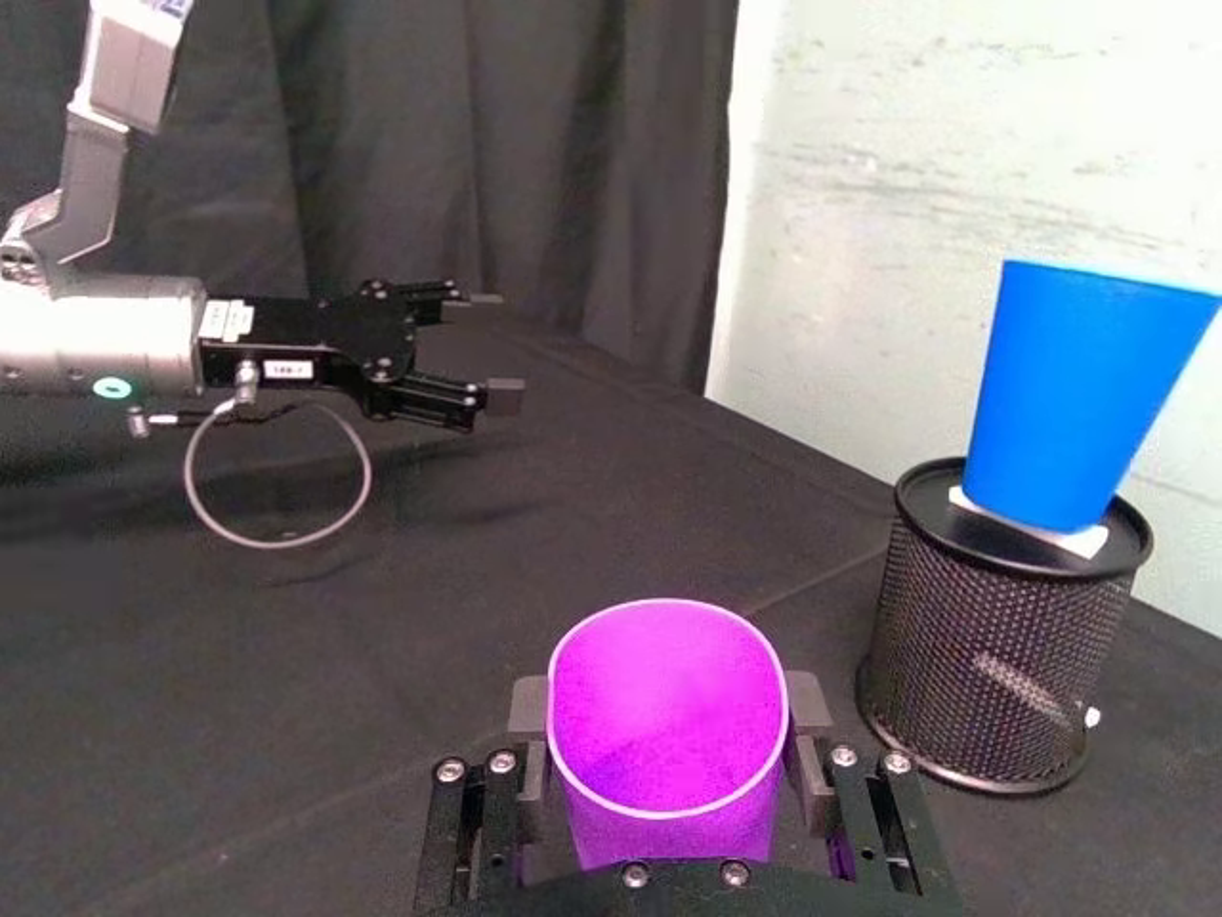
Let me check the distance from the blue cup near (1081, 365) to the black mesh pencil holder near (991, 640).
9 centimeters
